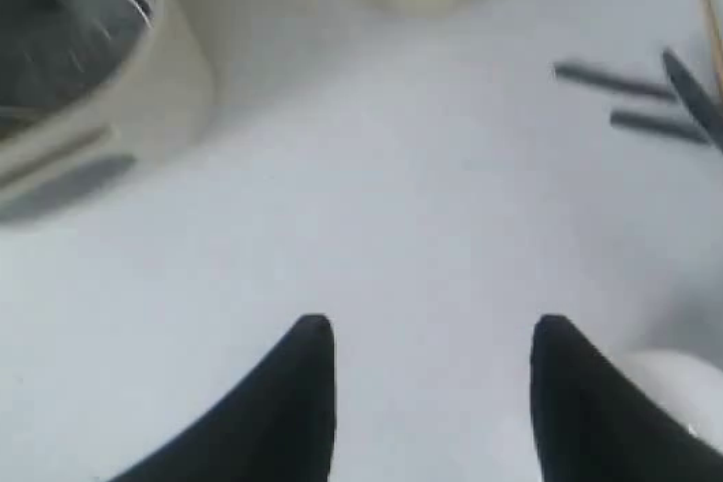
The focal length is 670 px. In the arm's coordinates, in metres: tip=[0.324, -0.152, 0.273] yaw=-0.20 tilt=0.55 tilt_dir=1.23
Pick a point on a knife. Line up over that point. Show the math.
Knife: pixel (689, 90)
Spot straight below the gripper: (387, 329)
Error right in the picture ≈ 0.177 m
Error up in the picture ≈ 0.140 m
Picture right, in the arm's axes = (cos(yaw), sin(yaw)) = (cos(-0.20), sin(-0.20)) = (0.980, -0.199)
Picture up, in the arm's axes = (-sin(yaw), cos(yaw)) = (0.199, 0.980)
Move = error right × picture right + error up × picture up = 0.177 × (0.980, -0.199) + 0.140 × (0.199, 0.980) = (0.201, 0.102) m
Goal = tip + move = (0.324, -0.152) + (0.201, 0.102) = (0.525, -0.050) m
Length of the move = √(0.201² + 0.102²) = 0.225 m
Lined up before the move (within 0.02 m)? 0.225 ≥ 0.02, so no
